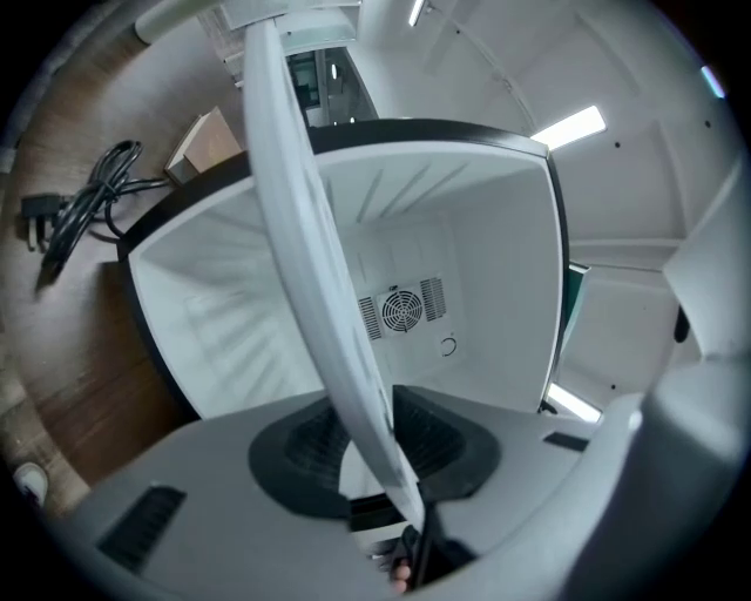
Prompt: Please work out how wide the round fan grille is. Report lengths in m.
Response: 0.08 m

